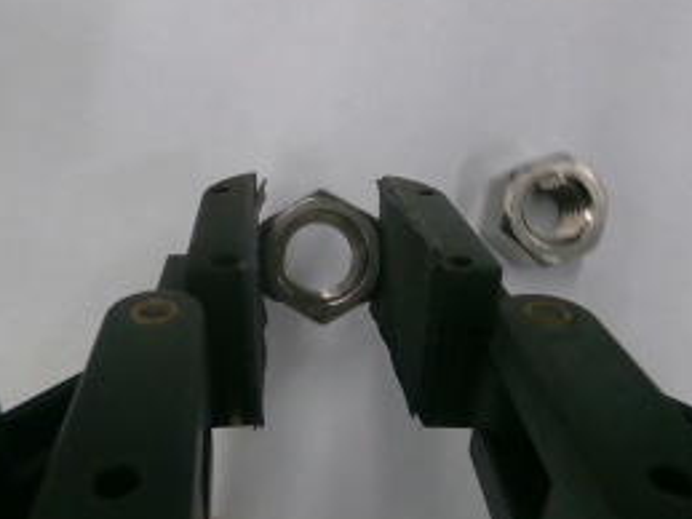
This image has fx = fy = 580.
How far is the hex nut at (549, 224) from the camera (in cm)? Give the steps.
Physical size ≈ 2.1 cm
Endpoints: (528, 161), (561, 260)
Size in pixels = √((561 - 528)² + (260 - 161)²) = 104 px
Depth = focal length × physical size / size in pixels = 580 × 2.1 / 104 = 11.7 cm
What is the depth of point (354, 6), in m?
0.128
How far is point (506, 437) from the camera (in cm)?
8.1
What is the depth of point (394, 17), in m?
0.129
